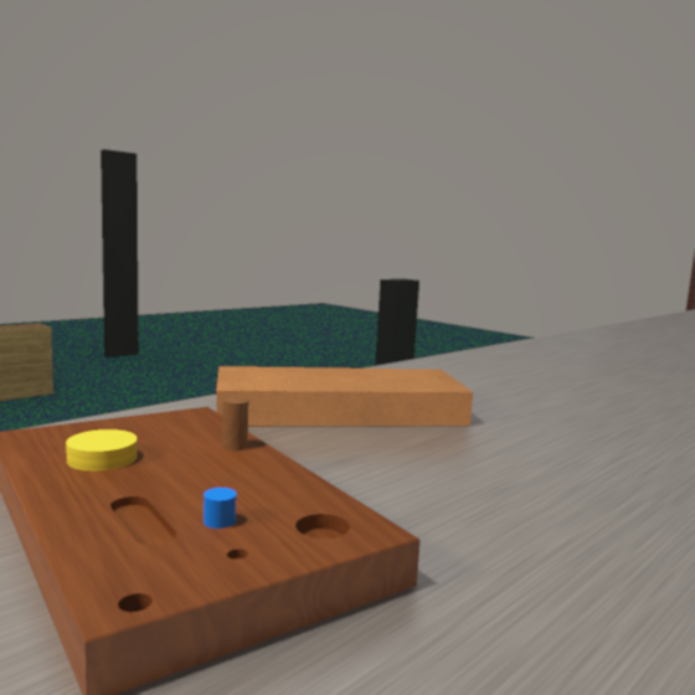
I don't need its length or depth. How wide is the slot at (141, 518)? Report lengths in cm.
1.4 cm
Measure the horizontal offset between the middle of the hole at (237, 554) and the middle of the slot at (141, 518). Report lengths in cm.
4.5 cm
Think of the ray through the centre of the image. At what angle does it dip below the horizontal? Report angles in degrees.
10 degrees
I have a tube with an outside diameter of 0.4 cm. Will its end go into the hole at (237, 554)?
yes
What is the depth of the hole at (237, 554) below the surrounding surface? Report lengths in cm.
0.3 cm
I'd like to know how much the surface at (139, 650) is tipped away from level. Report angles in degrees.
90 degrees
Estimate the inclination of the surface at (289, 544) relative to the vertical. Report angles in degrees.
90 degrees
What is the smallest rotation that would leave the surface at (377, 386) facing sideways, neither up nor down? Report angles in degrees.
88 degrees
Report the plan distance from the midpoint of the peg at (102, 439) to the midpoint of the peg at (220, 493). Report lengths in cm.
8.7 cm
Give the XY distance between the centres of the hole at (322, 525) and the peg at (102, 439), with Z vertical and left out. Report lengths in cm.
11.8 cm
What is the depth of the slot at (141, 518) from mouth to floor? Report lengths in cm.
0.4 cm
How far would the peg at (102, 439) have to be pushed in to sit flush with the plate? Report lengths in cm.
0.9 cm
